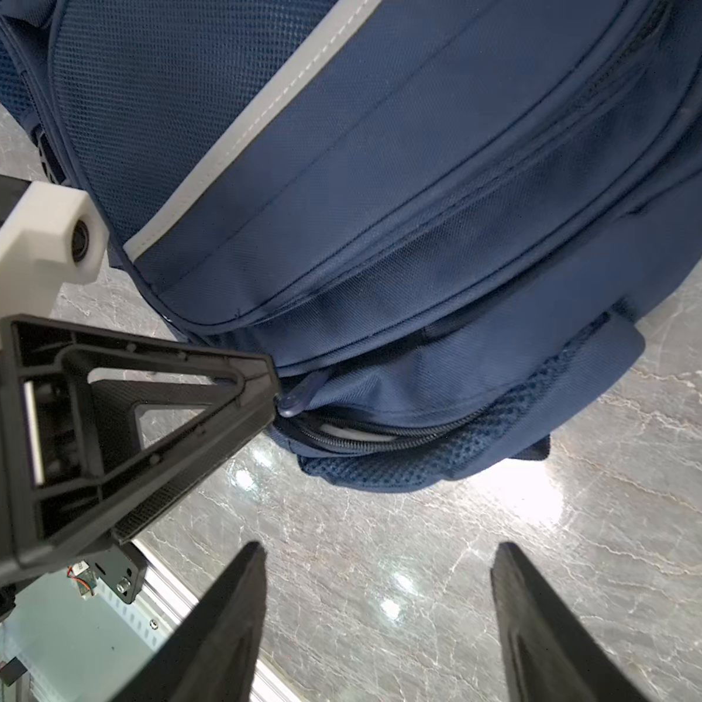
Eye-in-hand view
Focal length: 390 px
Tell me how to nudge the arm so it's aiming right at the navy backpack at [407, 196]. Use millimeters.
11 to the right, then 71 up

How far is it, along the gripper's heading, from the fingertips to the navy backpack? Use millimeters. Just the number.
71

